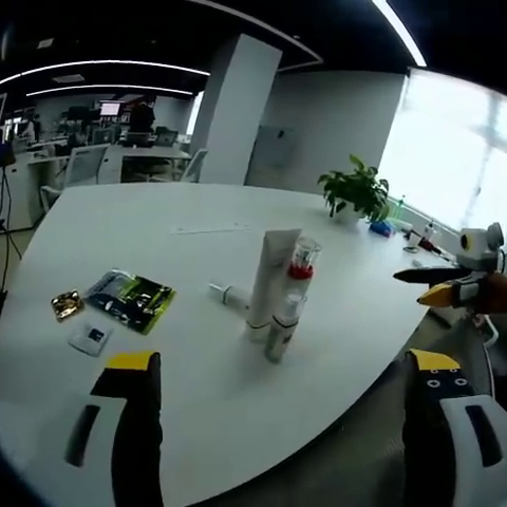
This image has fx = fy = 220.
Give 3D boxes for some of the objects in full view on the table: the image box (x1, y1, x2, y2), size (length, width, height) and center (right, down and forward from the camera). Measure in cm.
clear bottle: [264, 293, 306, 363], [3.3, 1.8, 12.1], [3.5, 10.8, 28.7] cm

